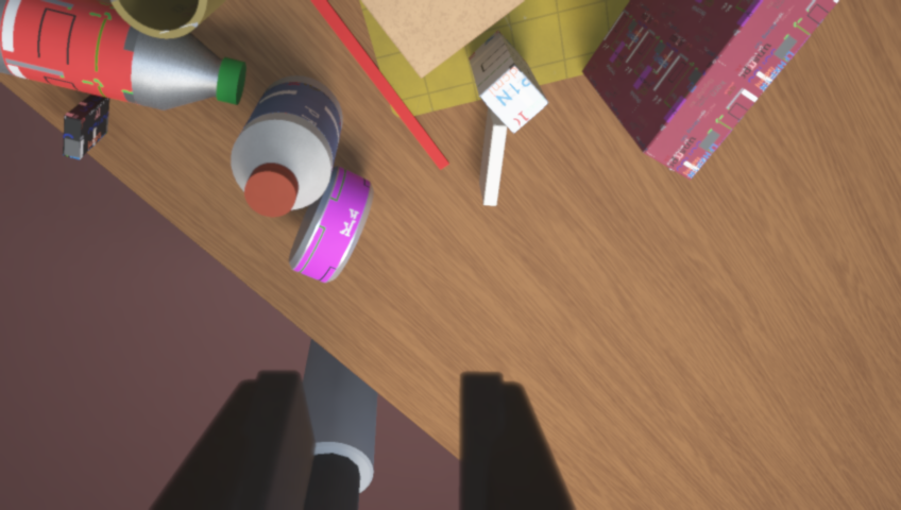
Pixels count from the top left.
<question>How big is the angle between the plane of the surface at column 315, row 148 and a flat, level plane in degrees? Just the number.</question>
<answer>55</answer>
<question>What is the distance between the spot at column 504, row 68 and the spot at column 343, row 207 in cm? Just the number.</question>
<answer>14.7</answer>
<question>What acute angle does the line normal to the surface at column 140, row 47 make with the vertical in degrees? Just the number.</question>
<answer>34</answer>
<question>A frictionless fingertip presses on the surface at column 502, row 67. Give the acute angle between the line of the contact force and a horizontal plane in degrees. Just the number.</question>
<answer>0</answer>
